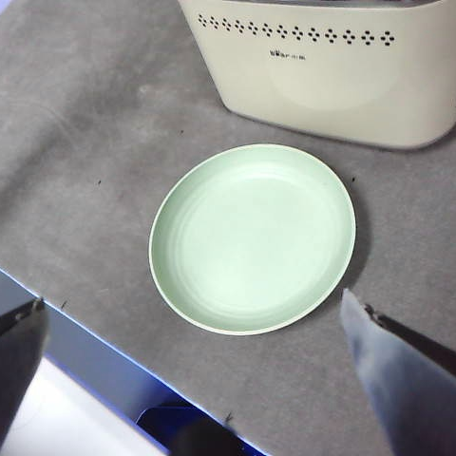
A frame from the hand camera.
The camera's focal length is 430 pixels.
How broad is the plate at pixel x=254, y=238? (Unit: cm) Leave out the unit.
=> 19.7
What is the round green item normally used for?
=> It is normally used for serving or holding food.
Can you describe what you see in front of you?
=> I see a round, pale green plate lying on a grey surface, with a cream-coloured appliance behind it. The tips of my gripper show at the left and right edges. Something blue and white is visible past the edge of the surface at the lower left.
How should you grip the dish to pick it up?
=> Pinch it by the rim.
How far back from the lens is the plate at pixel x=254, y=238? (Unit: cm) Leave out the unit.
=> 42.5
